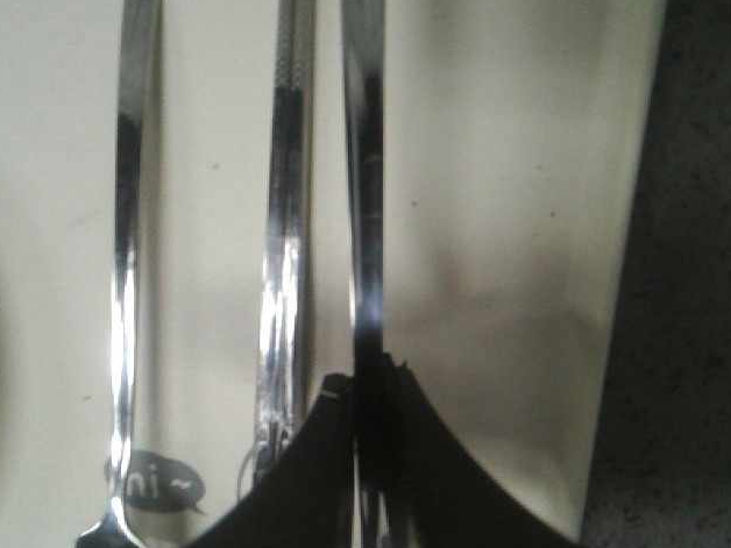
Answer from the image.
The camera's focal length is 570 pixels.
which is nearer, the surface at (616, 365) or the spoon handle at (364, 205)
spoon handle at (364, 205)
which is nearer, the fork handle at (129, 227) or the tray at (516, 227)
tray
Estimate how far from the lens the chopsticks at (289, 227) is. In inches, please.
5.8
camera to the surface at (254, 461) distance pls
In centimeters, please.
15.9
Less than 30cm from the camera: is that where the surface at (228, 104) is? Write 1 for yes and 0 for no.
1
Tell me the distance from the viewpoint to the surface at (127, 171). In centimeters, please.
15.5
